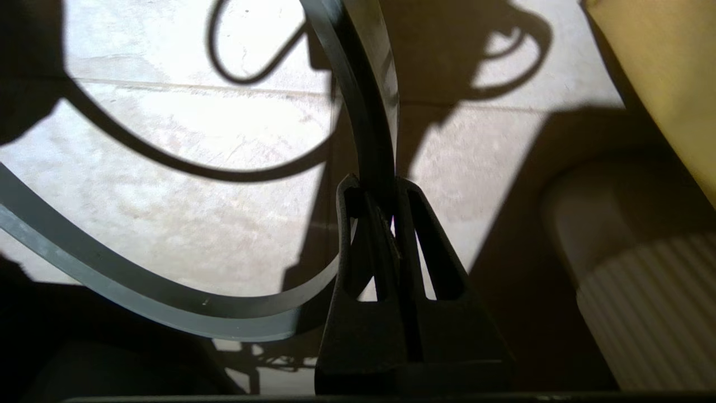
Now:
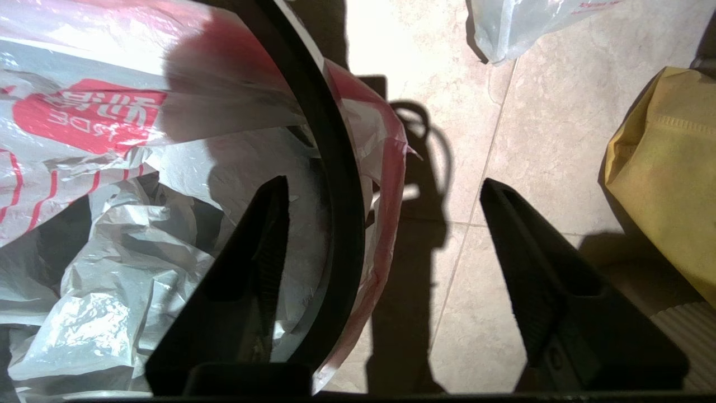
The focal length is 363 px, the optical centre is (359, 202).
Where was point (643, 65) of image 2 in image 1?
out of view
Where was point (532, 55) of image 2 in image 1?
out of view
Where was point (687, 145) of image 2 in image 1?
out of view
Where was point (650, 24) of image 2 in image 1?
out of view
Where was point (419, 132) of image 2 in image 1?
out of view
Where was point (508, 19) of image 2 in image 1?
out of view
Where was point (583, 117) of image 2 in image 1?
out of view
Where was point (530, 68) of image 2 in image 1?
out of view
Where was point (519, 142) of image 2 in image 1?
out of view
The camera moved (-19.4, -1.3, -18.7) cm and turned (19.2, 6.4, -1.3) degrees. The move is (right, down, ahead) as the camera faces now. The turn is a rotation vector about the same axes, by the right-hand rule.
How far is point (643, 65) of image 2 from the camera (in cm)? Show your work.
Match in image 1: out of view, so can't triangulate
Depth: about 41.0 cm
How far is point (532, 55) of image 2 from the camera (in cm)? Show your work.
Match in image 1: out of view, so can't triangulate
Depth: about 39.4 cm
